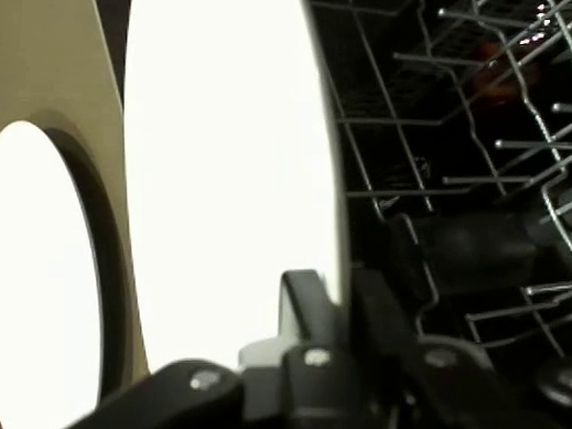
the spot at pixel [371, 42] distance to camera (metres) = 0.646
the spot at pixel [62, 245] camera depth (metres) = 0.392
the spot at pixel [119, 197] depth estimate (metres) = 0.372
camera range to the spot at pixel [46, 332] (metres) = 0.421
real distance the spot at pixel [527, 142] to the spot at pixel [62, 245] (metres) = 0.351
3D distance between the spot at pixel [371, 42] and the spot at pixel [489, 0] (metres) = 0.094
range to the spot at pixel [527, 142] (metres) = 0.595
